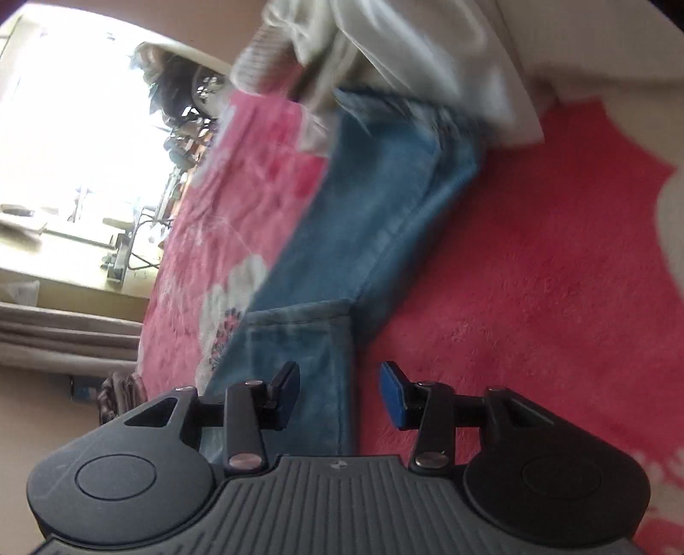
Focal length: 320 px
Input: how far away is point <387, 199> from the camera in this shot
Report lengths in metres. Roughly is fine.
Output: 0.20 m
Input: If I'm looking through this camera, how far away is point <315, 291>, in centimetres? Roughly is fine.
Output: 23 cm
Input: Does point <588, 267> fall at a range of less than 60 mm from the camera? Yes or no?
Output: No
